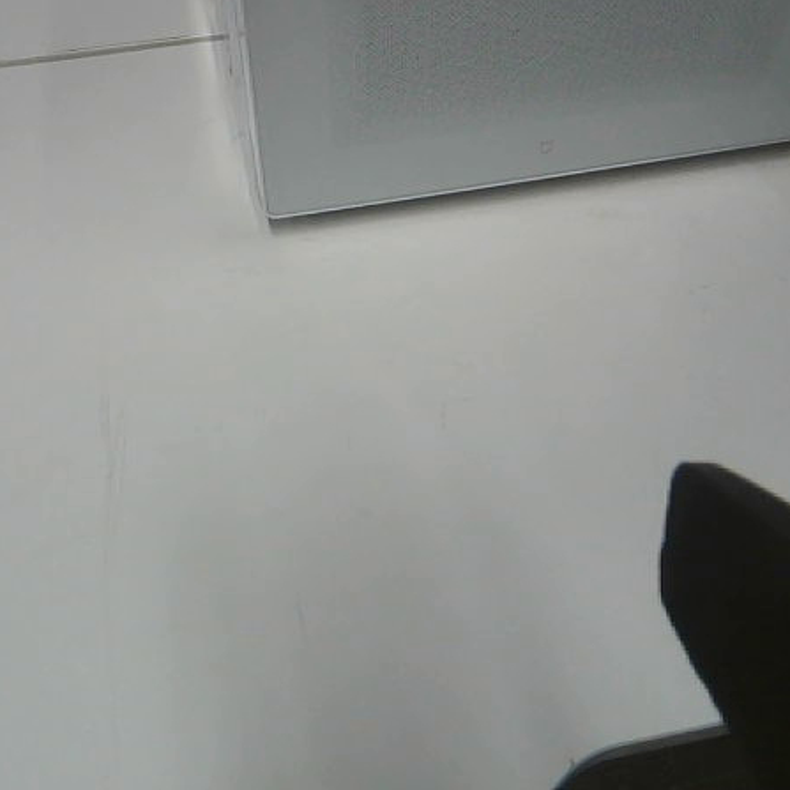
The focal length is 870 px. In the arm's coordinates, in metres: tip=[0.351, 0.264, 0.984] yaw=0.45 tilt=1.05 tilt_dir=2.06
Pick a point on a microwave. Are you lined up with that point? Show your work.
Microwave: pixel (405, 69)
Where the gripper would land if lowered straight down: below the picture
Offset right in the picture ≈ 0.039 m
Offset up in the picture ≈ 0.343 m
Picture right, in the arm's axes = (cos(yaw), sin(yaw)) = (cos(0.45), sin(0.45)) = (0.900, 0.435)
Picture up, in the arm's axes = (-sin(yaw), cos(yaw)) = (-0.435, 0.900)
Move = offset right × picture right + offset up × picture up = 0.039 × (0.900, 0.435) + 0.343 × (-0.435, 0.900) = (-0.114, 0.326) m
Goal = tip + move = (0.351, 0.264) + (-0.114, 0.326) = (0.237, 0.590) m
Length of the move = √((-0.114)² + 0.326²) = 0.345 m
Lined up (within 0.02 m)? 0.345 ≥ 0.02, so no
